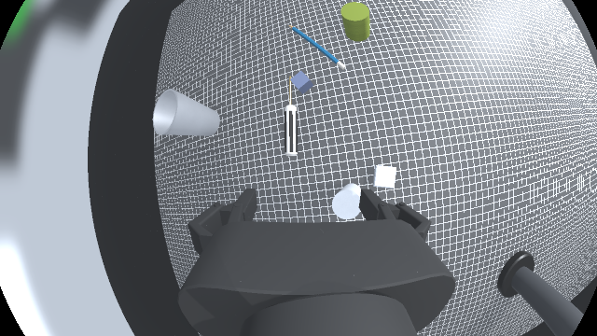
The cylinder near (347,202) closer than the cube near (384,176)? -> Yes.
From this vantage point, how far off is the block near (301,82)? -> 27.8 cm.
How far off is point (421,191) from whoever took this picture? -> 24.6 cm.
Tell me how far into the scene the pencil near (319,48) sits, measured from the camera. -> 28.4 cm.
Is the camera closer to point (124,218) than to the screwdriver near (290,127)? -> No.
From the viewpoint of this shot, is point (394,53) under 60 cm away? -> Yes.
